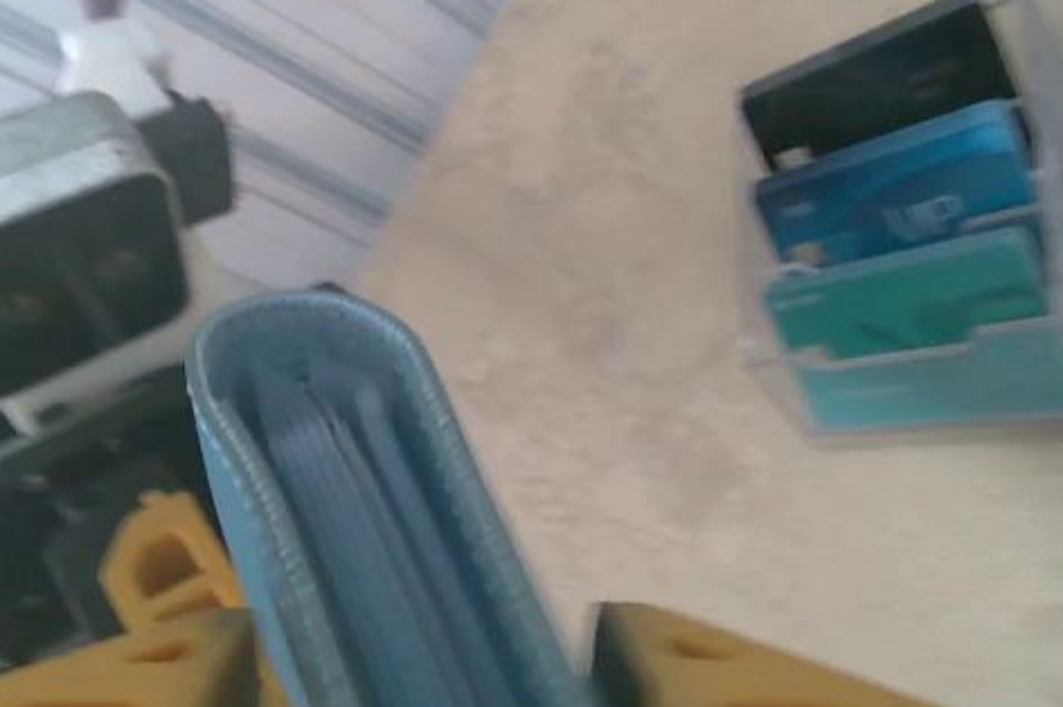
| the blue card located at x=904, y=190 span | 84mm |
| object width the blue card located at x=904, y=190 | 37mm |
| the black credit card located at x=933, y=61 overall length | 82mm |
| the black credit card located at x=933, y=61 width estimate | 33mm |
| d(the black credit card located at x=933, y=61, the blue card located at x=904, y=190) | 40mm |
